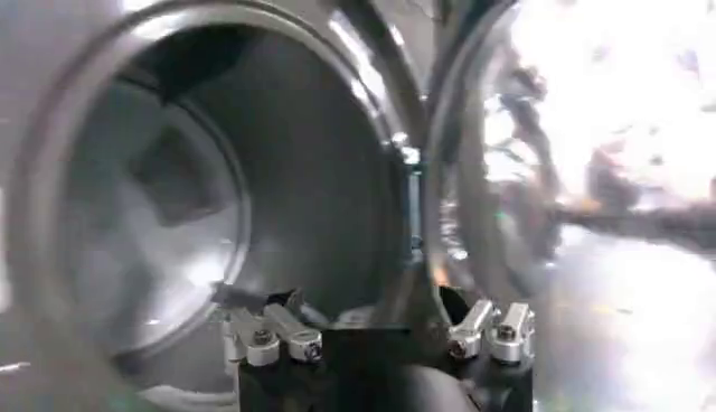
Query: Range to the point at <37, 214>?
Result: I'd estimate 23.9 centimeters.
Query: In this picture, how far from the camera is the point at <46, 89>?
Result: Looks like 24.0 centimeters.
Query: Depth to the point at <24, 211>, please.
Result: Close to 23.4 centimeters.
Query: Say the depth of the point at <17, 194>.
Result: Roughly 23.1 centimeters from the viewpoint.
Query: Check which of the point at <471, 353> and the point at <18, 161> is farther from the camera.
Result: the point at <18, 161>
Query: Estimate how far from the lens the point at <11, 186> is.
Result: Around 22.9 centimeters.
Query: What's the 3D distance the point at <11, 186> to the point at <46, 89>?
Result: Close to 6.6 centimeters.
